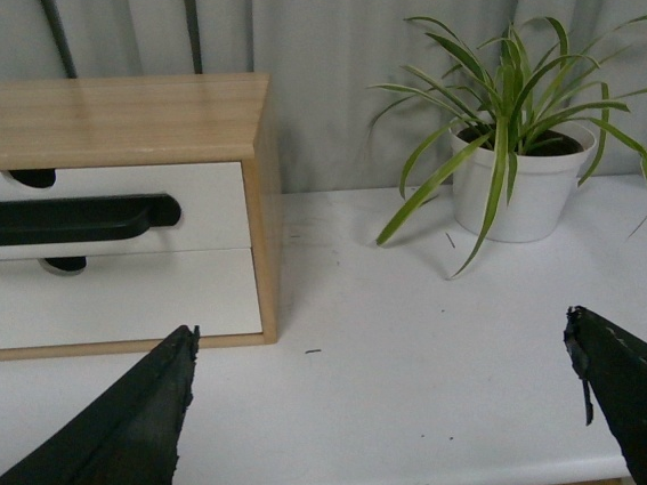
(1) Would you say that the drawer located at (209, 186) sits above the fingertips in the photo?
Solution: Yes.
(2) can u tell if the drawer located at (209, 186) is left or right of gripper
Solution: The answer is left.
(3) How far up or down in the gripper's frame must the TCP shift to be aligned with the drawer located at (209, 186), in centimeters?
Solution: You'd move 8.3 centimeters down.
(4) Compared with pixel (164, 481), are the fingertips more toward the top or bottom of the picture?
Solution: The fingertips are closer to the top edge than pixel (164, 481).
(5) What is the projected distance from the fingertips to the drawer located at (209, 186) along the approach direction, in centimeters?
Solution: Estimated 24.8 centimeters.
